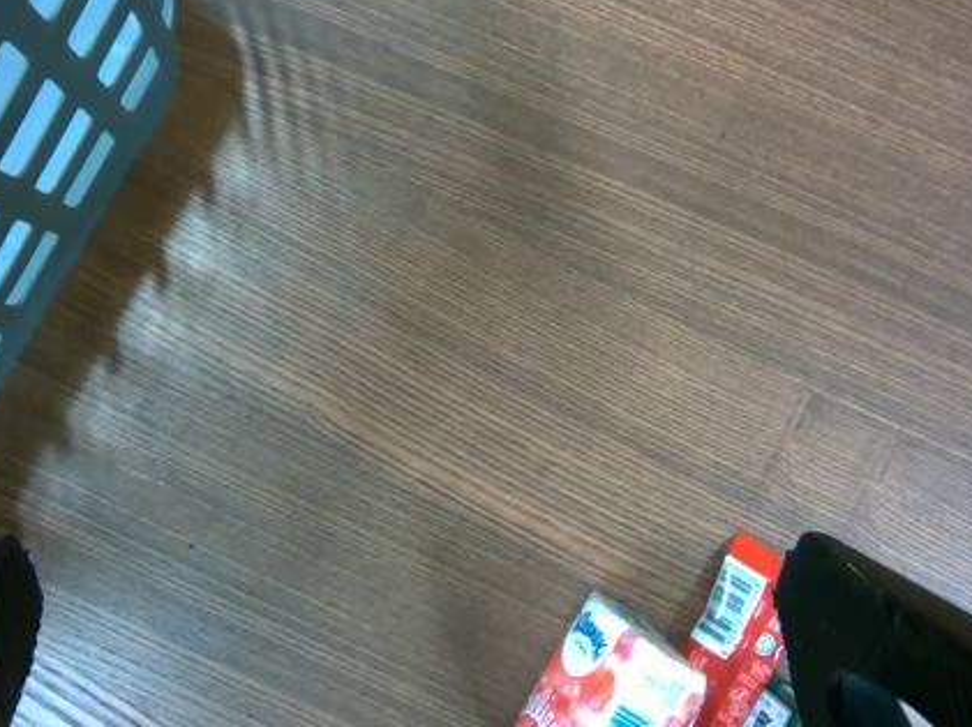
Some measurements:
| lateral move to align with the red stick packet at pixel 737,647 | 5 inches to the right. |
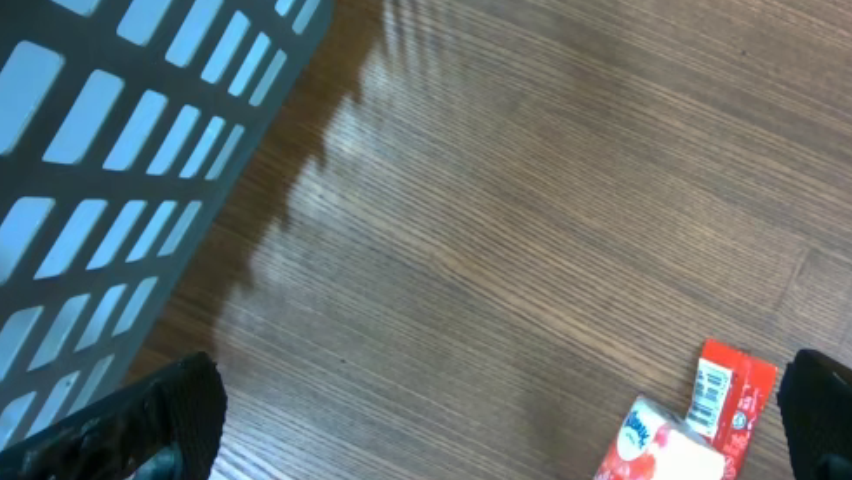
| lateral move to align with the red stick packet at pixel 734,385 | 4 inches to the right. |
